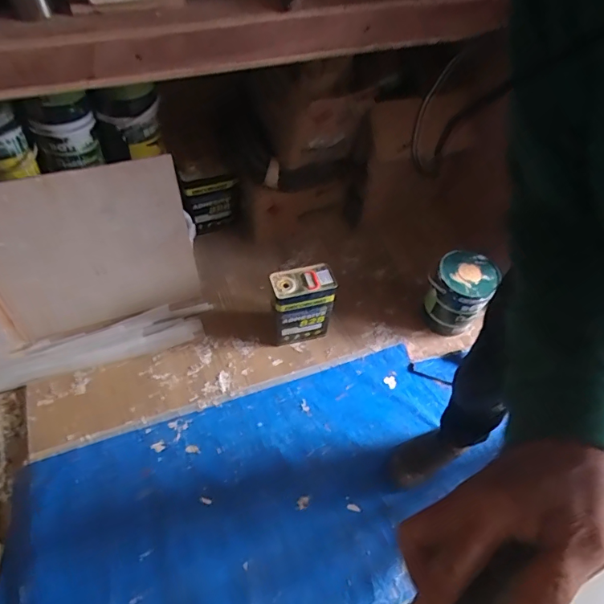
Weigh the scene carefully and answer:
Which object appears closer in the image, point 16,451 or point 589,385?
point 589,385

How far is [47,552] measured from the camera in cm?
100.7

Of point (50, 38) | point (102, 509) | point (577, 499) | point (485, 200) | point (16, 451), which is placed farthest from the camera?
point (485, 200)

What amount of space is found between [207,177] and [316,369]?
2.507 feet

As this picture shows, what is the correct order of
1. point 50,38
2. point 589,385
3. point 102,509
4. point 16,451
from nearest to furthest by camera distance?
point 589,385, point 50,38, point 102,509, point 16,451

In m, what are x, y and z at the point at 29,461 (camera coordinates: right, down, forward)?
(-0.682, 0.399, 1.123)

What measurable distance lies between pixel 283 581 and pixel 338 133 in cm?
118.5

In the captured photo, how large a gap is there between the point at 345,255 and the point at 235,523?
90.2 centimetres

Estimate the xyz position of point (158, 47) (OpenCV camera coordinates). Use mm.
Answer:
(-274, -486, 859)

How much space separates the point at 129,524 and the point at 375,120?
4.205 ft

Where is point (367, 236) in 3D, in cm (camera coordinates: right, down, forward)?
(22.5, -22.5, 154.3)

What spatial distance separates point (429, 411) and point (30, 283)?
3.743 ft

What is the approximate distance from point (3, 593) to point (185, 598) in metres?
0.390

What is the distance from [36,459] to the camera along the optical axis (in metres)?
1.131

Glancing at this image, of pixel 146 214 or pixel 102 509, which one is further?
pixel 146 214

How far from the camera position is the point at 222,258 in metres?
1.554

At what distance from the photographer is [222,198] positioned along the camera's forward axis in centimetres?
160.4

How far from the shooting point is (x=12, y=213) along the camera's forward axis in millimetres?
1062

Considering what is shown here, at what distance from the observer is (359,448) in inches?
47.37

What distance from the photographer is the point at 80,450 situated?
114.7cm

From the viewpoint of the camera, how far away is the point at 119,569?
0.997m

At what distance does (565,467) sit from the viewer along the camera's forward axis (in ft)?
0.853

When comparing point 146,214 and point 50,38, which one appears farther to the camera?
point 146,214
